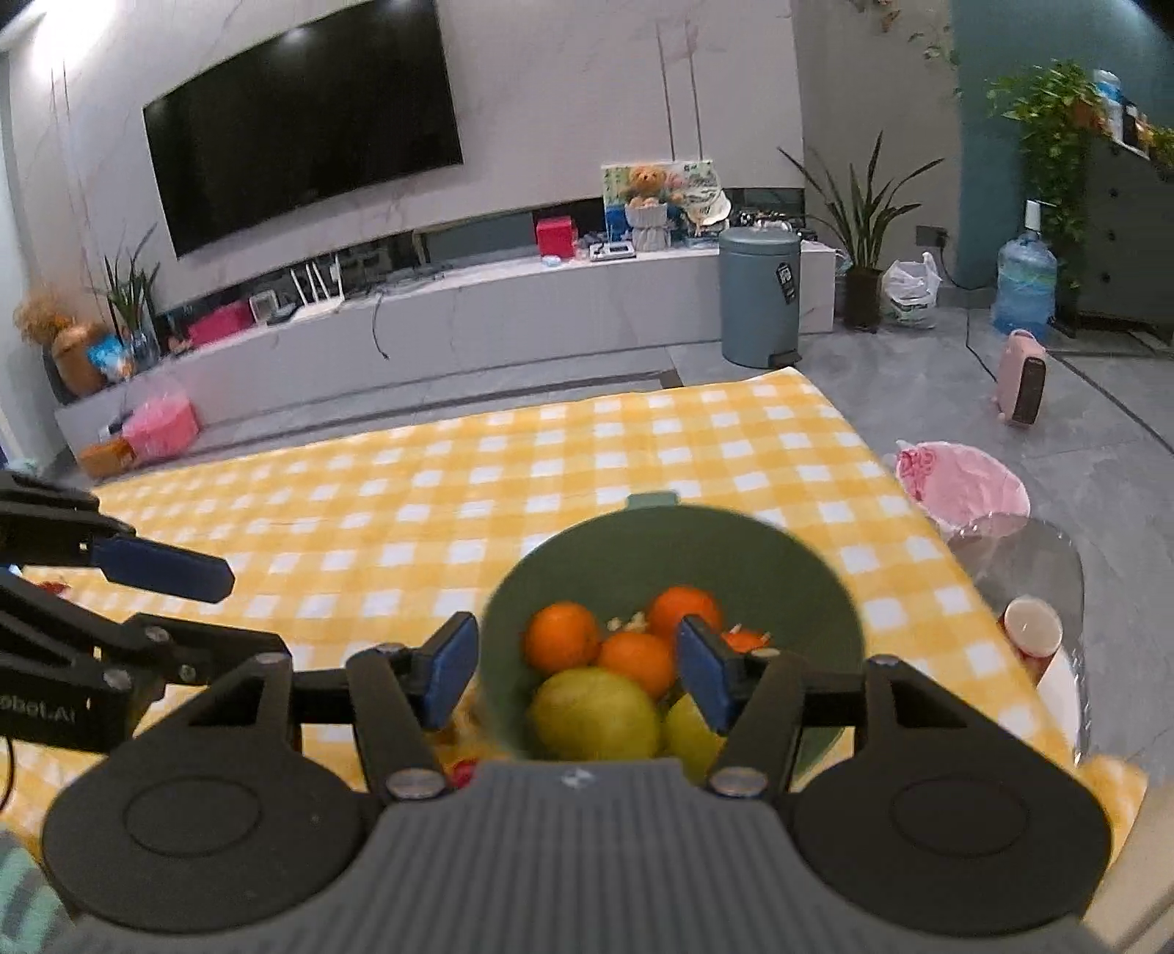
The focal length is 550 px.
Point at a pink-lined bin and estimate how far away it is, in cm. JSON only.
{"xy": [962, 489], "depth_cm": 74.9}
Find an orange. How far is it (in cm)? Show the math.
Pixel: (562, 637)
Edge pixels: (522, 648), (598, 627)
Apparent size = √((598 − 522)² + (648 − 627)²) = 79 px
True size ≈ 4.5 cm
Depth = focal length × true size / apparent size = 550 × 4.5 / 79 = 31.3 cm
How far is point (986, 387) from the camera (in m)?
1.337
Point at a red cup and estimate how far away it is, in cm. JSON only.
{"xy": [1032, 628], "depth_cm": 43.1}
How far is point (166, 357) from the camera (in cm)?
175.7
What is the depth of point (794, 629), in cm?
29.5
